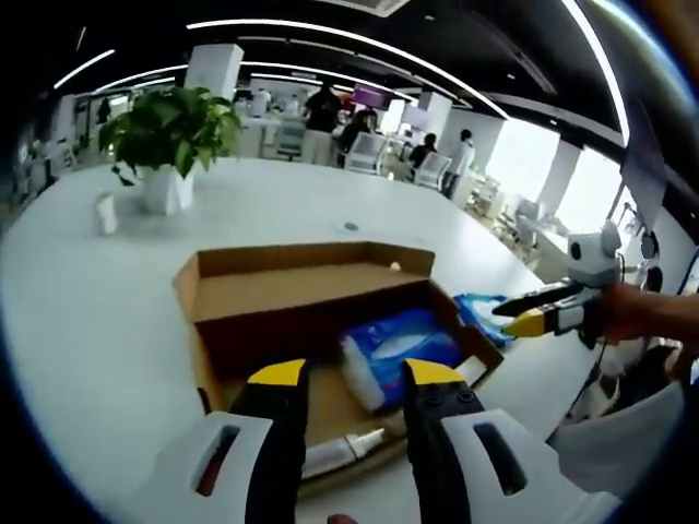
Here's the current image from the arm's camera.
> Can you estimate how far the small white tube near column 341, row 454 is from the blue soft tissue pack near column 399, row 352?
Close to 12.5 centimetres.
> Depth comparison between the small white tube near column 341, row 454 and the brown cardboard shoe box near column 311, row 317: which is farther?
The brown cardboard shoe box, I'd say.
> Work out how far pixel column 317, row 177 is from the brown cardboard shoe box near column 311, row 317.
They're about 73.0 centimetres apart.
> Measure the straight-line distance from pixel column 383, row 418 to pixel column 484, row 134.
~655.8 centimetres
